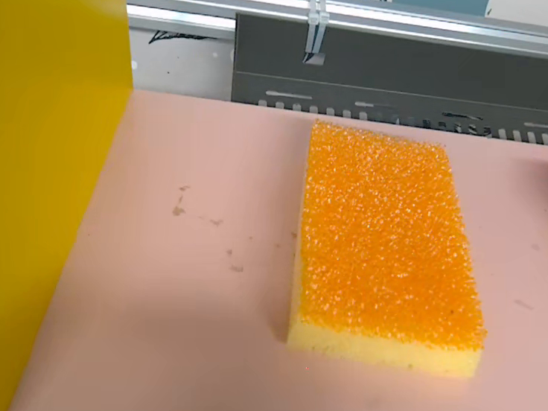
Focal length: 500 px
(1) In terms of width, is the orange foam rectangle smaller than 50 mm? Yes or no?
Solution: no
(2) For the orange foam rectangle to end up horizontally centred in the image, which way sideways does it need to move?
Solution: left
